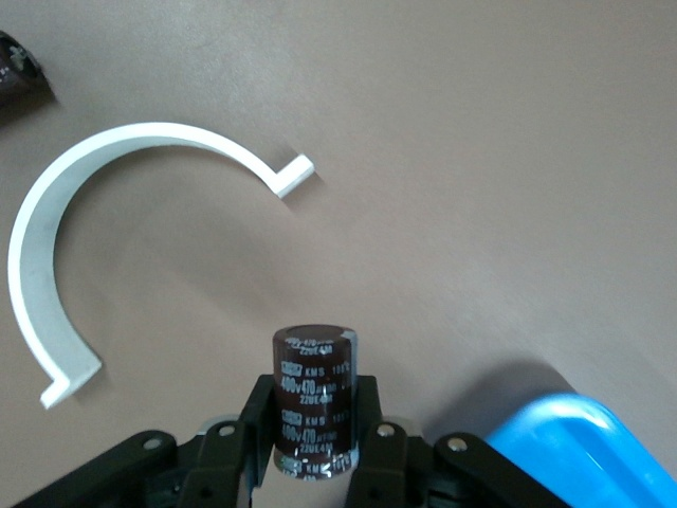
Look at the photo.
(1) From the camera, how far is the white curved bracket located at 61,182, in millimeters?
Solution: 217
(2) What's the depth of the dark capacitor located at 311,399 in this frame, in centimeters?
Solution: 12.8
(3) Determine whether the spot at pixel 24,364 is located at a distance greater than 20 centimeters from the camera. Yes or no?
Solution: yes
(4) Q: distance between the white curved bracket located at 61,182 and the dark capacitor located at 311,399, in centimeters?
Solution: 18.6
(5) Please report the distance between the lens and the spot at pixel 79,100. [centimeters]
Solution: 22.9
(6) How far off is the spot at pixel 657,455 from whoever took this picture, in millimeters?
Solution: 262
